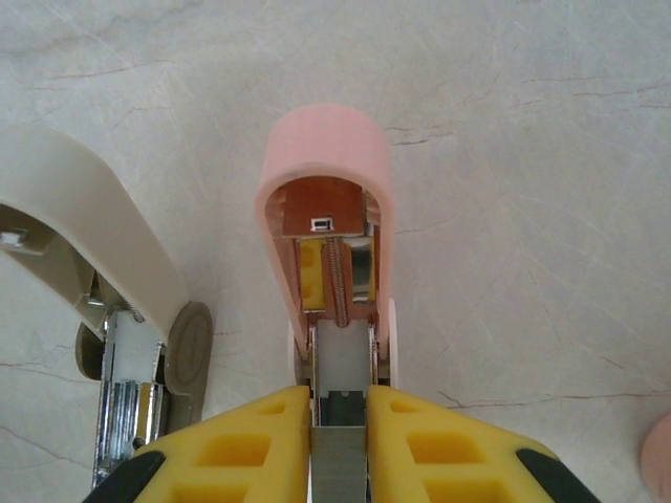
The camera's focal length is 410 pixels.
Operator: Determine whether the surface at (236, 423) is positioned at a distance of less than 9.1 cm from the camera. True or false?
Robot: True
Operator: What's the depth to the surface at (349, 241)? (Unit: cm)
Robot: 7.5 cm
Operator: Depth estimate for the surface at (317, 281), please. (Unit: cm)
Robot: 8.6 cm
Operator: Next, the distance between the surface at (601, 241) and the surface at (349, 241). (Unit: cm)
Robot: 8.8 cm
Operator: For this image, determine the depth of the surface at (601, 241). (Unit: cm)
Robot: 11.9 cm
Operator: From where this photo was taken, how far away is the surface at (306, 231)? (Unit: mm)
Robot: 65 mm
